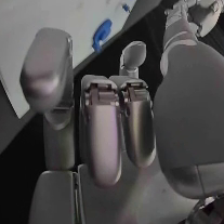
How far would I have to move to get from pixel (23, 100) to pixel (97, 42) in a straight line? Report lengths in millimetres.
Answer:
Somewhere around 209 millimetres.
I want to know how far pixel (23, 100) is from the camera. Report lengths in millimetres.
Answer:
Its depth is about 259 millimetres.
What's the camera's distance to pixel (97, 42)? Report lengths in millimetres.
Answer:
The depth is 360 millimetres.
